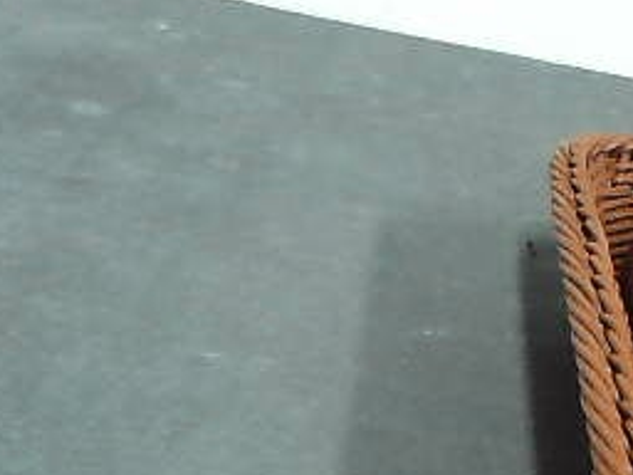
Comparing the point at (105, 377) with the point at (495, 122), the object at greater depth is the point at (495, 122).
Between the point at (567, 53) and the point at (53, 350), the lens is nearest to the point at (53, 350).
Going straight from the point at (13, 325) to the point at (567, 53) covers 44.9 cm.
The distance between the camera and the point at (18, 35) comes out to 60.7 cm.
